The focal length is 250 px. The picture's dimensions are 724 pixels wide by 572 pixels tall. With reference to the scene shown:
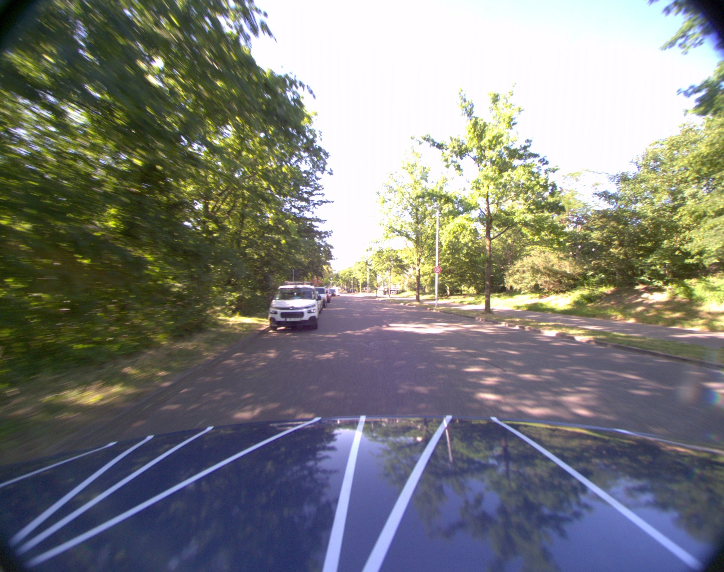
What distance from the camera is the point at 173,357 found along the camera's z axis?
5.57 metres

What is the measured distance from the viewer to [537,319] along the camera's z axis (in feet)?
49.3

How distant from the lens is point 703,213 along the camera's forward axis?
9523mm

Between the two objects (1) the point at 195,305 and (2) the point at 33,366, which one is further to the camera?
(1) the point at 195,305

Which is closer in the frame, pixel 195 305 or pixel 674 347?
pixel 195 305

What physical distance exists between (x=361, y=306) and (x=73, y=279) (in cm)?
1999

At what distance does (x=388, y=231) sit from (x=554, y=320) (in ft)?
47.8

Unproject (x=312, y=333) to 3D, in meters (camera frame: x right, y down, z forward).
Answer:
(-1.96, 1.69, 9.76)

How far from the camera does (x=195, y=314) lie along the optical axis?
720 cm

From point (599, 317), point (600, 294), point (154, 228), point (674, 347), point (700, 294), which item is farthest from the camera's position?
point (600, 294)

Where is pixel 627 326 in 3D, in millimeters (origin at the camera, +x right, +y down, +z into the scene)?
(12528, 1809, 12056)

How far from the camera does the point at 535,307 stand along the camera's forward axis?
19.2 metres

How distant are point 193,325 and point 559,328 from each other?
14.8 metres

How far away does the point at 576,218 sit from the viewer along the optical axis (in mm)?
36091

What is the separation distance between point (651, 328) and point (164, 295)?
1822cm

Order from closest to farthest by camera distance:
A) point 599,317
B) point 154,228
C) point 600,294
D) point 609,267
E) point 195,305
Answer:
point 154,228, point 195,305, point 599,317, point 609,267, point 600,294

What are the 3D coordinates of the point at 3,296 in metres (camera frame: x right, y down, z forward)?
(-4.66, 0.10, 3.30)

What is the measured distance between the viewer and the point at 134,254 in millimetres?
5575

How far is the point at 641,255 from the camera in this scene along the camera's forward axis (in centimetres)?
1491

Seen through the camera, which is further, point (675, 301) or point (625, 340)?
point (675, 301)

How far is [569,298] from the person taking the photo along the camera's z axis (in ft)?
58.7

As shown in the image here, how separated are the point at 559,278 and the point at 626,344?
13.2m

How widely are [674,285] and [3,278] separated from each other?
75.8 feet
